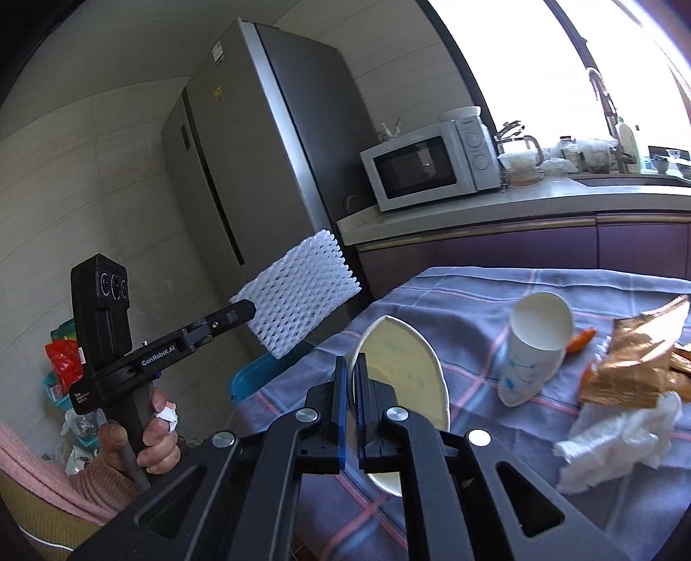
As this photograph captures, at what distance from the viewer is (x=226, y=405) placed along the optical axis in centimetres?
146.3

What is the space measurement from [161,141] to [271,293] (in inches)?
66.33

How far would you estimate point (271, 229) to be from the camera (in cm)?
90.0

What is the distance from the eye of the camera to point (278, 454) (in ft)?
0.199

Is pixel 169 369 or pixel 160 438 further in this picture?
pixel 169 369

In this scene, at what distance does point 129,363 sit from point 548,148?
4.554ft

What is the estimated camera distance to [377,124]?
1110 millimetres

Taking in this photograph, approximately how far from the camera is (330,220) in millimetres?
839

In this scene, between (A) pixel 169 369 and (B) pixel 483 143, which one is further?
(A) pixel 169 369

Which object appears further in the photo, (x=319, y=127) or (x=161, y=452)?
(x=319, y=127)

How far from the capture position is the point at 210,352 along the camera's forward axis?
1.418m

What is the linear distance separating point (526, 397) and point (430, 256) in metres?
0.587

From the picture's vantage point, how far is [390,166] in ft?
2.808

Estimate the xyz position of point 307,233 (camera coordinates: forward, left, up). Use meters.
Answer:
(0.811, 0.126, 0.205)

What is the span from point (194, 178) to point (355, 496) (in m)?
1.366

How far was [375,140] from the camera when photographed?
1.109 meters

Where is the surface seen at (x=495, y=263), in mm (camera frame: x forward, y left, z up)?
(611, -384, 92)

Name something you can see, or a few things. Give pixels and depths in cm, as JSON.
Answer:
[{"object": "squashed paper cup", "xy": [402, 384], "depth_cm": 15.5}]
